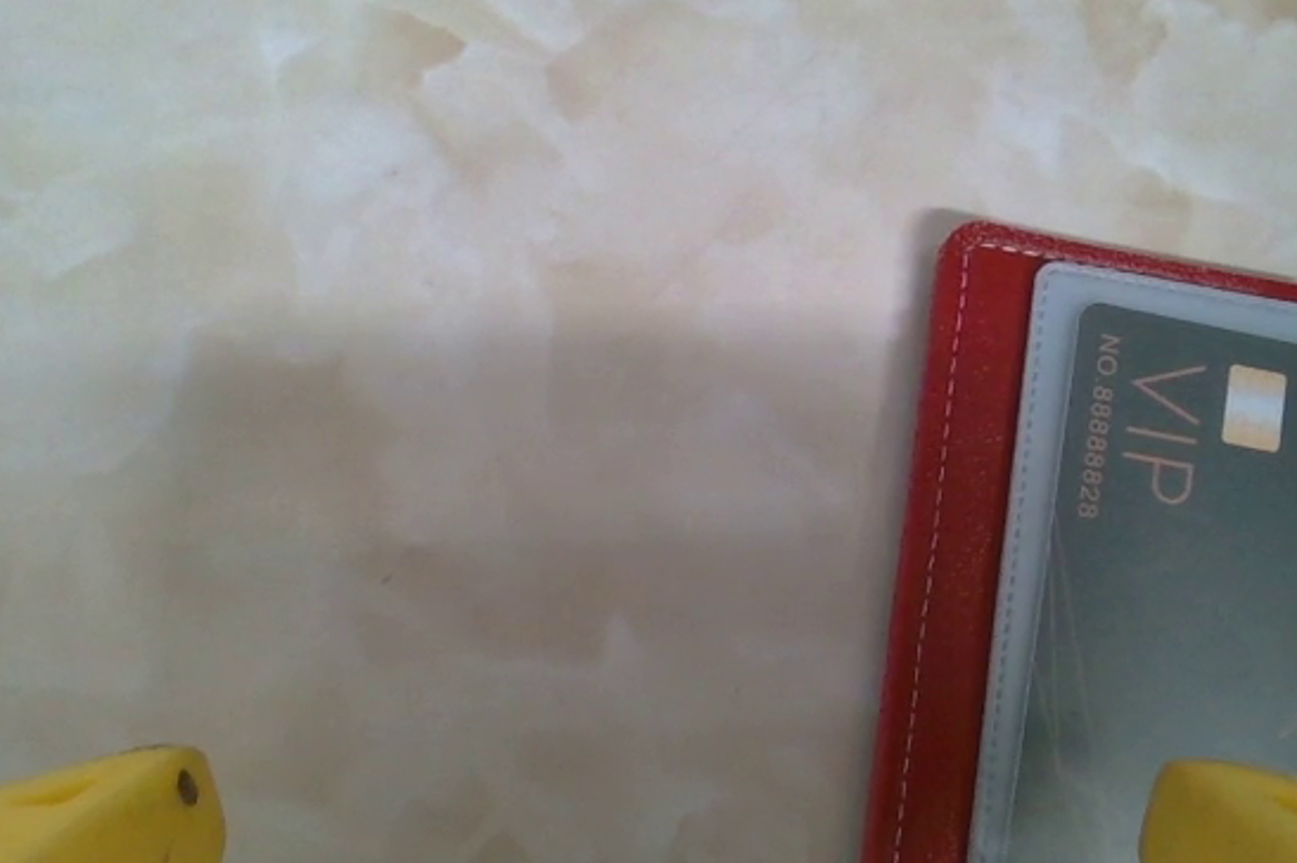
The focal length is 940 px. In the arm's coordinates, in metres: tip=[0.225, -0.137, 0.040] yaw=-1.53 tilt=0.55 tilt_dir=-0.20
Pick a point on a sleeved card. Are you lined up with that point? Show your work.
Sleeved card: pixel (1224, 596)
Where the gripper would land: (648, 737)
Offset right in the image ≈ 0.076 m
Offset up in the image ≈ 0.019 m
Image right, in the arm's axes = (cos(yaw), sin(yaw)) = (cos(-1.53), sin(-1.53)) = (0.041, -0.999)
Image up, in the arm's axes = (-sin(yaw), cos(yaw)) = (0.999, 0.041)
Move = offset right · image right + offset up · image up = 0.076 · (0.041, -0.999) + 0.019 · (0.999, 0.041) = (0.022, -0.075) m
Goal = tip + move = (0.225, -0.137) + (0.022, -0.075) = (0.247, -0.212) m
Distance to move = √(0.022² + (-0.075)²) = 0.078 m
Lined up (within 0.02 m)? 0.078 ≥ 0.02, so no
